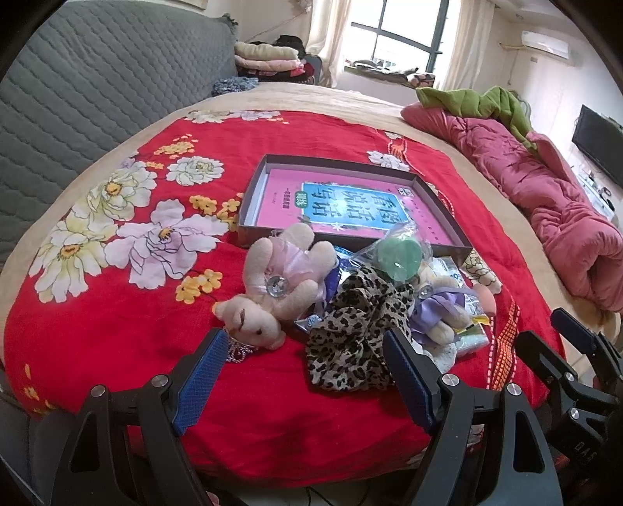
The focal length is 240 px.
Seen from the camera, of the surface at x=182, y=116 and the leopard-print fabric scrunchie at x=351, y=331 the further one is the surface at x=182, y=116.
Seen from the camera, the shallow grey cardboard box at x=249, y=218 lies at a depth of 288 mm.
Between the surface at x=305, y=331 and the surface at x=205, y=260, the nearer to the camera turns out to be the surface at x=305, y=331.
The direct distance between the shallow grey cardboard box at x=249, y=218 and the pink dress at x=273, y=288 works out to 141 mm.
The distance from the camera to the pink dress at x=273, y=288 is 178 mm.
The z-distance from the camera to the surface at x=384, y=437 is 152 mm.
